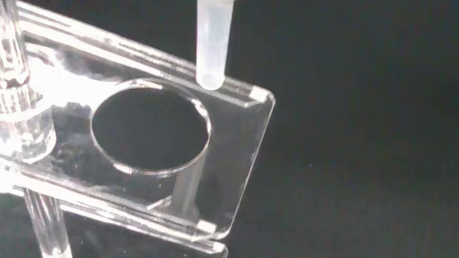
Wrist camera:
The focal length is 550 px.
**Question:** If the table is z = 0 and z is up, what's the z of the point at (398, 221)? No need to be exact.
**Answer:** ~0 inches.

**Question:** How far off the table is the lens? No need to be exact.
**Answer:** ~14 inches.

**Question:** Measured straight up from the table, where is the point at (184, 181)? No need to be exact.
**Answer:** ~7 inches.

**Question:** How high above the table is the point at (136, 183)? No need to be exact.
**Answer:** ~7 inches.

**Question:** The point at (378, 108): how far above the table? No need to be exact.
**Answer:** ~0 inches.

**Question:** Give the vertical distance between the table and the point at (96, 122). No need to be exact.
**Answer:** ~7 inches.

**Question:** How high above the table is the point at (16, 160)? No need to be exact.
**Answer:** ~7 inches.

